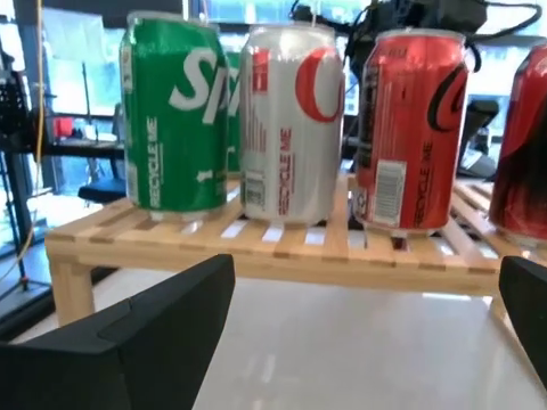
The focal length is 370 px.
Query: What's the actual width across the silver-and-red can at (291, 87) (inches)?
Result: 2.5 in
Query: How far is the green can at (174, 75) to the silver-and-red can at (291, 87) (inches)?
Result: 2.7 in
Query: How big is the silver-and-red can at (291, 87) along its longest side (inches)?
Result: 4.6 in
